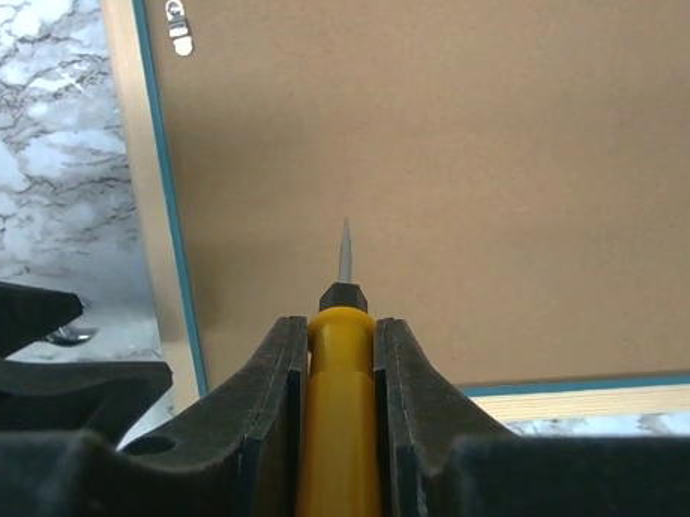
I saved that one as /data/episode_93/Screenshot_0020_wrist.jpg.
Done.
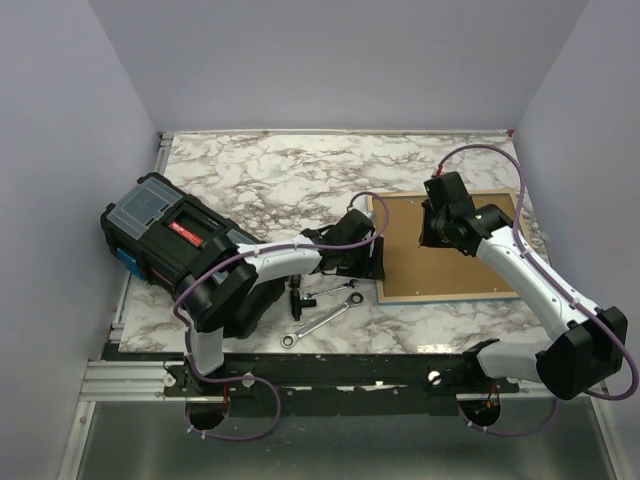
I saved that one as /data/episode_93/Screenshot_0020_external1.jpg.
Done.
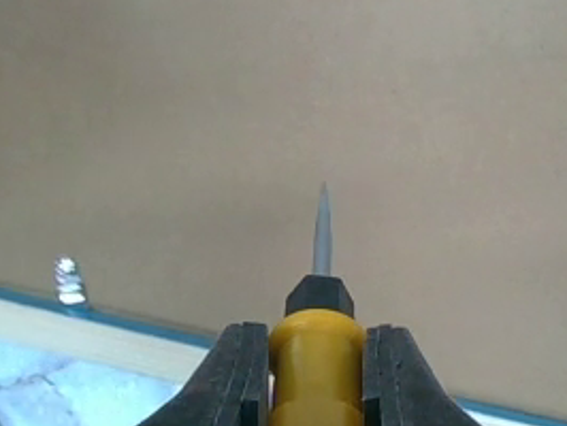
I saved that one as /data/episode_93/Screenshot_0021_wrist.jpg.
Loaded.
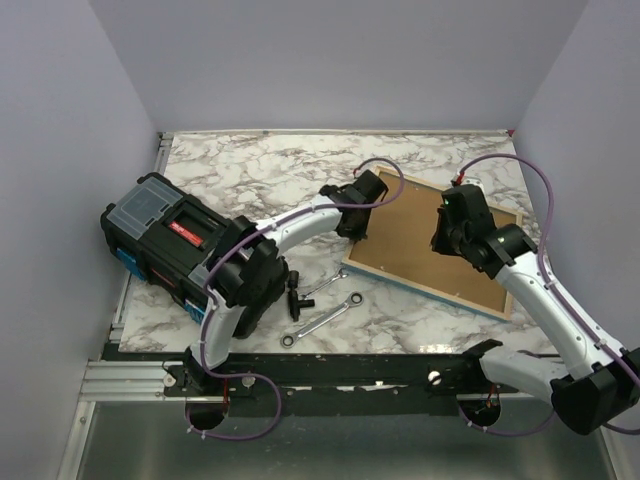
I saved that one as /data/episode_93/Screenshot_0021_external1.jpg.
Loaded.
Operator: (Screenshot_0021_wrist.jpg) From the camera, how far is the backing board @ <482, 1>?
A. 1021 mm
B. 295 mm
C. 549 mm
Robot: B.
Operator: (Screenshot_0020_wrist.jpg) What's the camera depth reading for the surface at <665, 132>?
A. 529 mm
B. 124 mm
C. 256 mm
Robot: C.
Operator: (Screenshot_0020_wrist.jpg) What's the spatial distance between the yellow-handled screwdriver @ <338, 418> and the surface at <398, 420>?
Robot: 26 mm
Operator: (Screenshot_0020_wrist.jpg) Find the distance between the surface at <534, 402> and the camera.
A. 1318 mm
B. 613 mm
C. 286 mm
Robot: C.
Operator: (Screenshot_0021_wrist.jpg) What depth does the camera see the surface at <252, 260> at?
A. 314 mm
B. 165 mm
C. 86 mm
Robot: A.
